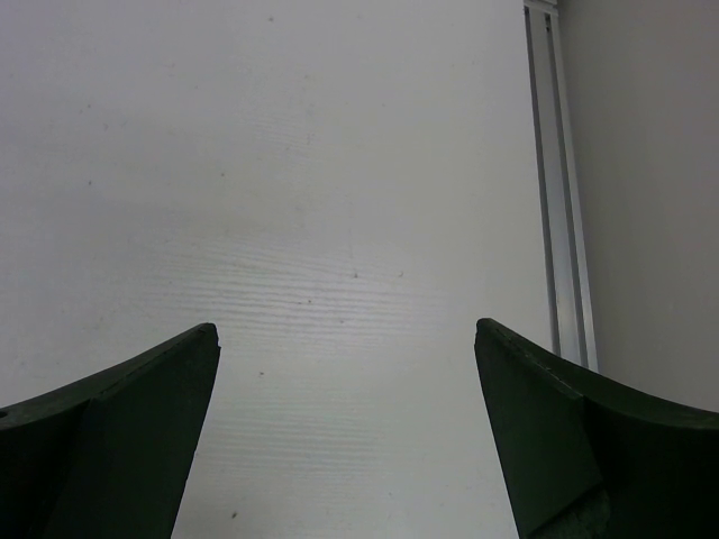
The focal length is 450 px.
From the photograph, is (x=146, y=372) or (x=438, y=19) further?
(x=438, y=19)

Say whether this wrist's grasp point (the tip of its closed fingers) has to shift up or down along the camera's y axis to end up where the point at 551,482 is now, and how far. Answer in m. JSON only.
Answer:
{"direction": "down", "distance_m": 0.023}

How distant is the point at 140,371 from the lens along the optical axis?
10.0 cm

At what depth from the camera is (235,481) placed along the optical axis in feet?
0.907

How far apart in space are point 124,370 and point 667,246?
0.417 metres

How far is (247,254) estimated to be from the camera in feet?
1.038

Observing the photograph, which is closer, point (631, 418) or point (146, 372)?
point (631, 418)

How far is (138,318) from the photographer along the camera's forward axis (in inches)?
11.18

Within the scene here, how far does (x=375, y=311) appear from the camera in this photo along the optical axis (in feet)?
1.098

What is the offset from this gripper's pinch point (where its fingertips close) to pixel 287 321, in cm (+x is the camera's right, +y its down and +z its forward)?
(-4.7, 1.5, 16.3)

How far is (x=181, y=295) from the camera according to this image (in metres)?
0.296

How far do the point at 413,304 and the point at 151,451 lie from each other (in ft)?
0.854

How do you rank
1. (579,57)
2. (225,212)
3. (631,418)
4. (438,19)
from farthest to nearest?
(579,57), (438,19), (225,212), (631,418)

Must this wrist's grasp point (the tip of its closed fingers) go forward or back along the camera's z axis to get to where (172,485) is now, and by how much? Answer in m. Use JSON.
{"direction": "back", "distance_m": 0.037}

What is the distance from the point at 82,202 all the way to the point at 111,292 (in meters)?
0.065

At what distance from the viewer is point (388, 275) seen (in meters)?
0.346

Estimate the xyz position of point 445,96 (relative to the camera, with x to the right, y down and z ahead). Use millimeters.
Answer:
(78, -164, 412)

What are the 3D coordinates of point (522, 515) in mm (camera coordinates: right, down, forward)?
(39, 59, 106)

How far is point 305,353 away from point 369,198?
13.4 cm

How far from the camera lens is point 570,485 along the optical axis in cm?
8.1

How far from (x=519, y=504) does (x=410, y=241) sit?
26.5 centimetres

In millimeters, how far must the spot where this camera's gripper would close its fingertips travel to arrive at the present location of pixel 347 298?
182

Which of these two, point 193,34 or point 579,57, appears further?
point 579,57

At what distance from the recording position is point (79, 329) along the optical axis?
0.893 feet

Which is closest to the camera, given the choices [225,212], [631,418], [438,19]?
[631,418]

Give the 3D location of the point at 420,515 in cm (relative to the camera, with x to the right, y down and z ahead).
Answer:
(4.1, 16.8, 30.5)

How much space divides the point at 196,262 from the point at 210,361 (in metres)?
0.180
